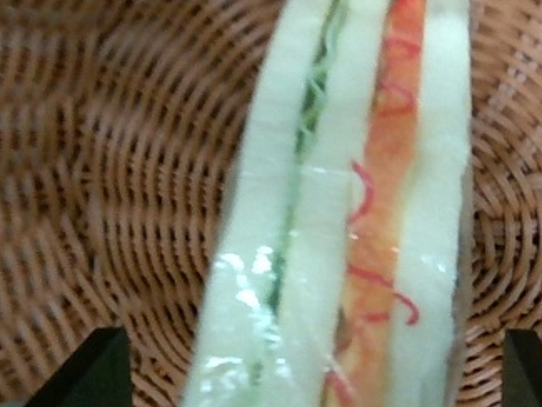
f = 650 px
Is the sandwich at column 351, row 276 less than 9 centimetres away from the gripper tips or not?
yes
